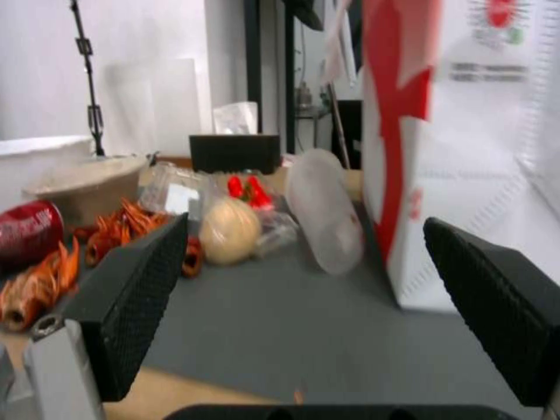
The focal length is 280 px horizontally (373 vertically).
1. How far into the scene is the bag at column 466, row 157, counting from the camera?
around 8.9 inches
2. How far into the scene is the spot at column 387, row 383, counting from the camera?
around 7.8 inches
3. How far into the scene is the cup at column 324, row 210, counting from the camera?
around 12.6 inches
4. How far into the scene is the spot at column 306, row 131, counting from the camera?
around 71.4 inches
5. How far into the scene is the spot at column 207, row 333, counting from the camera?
around 9.7 inches
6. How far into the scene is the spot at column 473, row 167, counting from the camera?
around 9.0 inches
